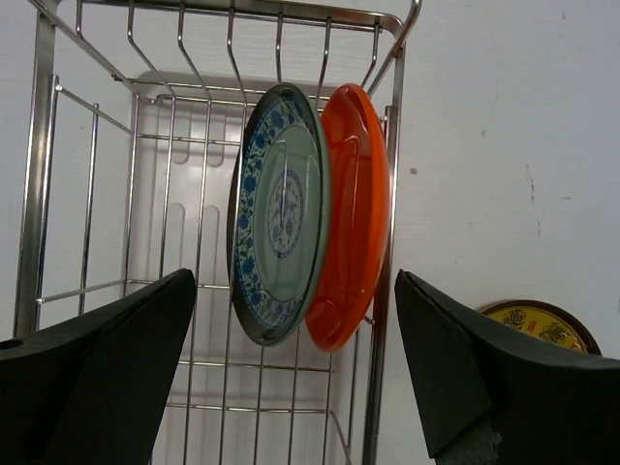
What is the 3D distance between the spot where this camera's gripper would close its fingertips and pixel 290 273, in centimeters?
6.8

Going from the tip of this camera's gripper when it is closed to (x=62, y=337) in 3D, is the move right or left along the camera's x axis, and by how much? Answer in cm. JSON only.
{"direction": "left", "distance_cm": 4.7}

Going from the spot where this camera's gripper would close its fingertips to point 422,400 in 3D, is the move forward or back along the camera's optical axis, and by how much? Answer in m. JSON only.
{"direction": "back", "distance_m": 0.033}

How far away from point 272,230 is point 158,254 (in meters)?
0.117

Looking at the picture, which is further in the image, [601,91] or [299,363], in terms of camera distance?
[601,91]

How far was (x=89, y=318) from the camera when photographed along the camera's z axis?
0.309 feet

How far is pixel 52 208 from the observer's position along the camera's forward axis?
0.312m

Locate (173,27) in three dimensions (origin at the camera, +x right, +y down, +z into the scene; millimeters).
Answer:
(-113, -175, 312)

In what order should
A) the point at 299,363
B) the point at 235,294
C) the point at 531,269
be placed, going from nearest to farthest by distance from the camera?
1. the point at 235,294
2. the point at 299,363
3. the point at 531,269

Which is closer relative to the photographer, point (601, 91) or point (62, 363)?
point (62, 363)

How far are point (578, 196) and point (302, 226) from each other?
0.286 m

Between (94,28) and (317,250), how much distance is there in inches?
11.69

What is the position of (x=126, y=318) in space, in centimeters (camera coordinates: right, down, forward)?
(-4.7, 2.0, 9.6)

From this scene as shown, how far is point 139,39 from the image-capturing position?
0.311m

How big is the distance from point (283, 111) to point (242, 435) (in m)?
0.258

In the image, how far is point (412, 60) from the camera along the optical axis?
331 millimetres

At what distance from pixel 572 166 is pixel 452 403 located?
13.34 inches

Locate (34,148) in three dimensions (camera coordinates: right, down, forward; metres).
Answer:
(-0.129, -0.042, 0.175)

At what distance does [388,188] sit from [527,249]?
0.806 ft

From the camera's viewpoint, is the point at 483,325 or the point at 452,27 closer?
the point at 483,325

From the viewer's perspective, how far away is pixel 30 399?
0.063 m

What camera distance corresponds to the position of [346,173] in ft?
0.588

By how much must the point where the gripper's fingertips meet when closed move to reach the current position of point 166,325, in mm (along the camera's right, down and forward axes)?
(-40, 11, -28)

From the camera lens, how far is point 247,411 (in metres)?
0.313

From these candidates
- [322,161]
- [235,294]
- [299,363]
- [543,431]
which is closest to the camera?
[543,431]

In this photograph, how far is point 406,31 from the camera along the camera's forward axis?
0.548ft

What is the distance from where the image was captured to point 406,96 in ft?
1.087
